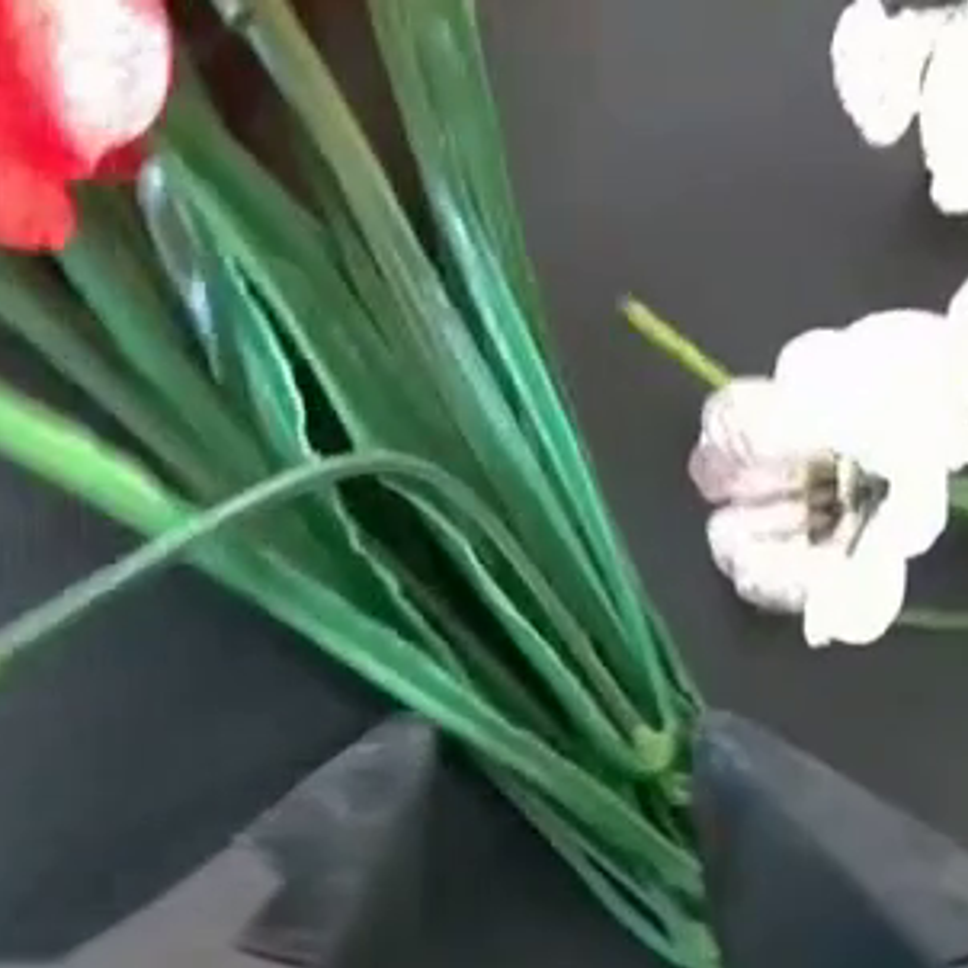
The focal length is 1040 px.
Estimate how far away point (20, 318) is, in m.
0.095
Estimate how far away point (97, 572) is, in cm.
9.4
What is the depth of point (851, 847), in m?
0.074
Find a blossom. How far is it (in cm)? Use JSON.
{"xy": [818, 466], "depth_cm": 10.7}
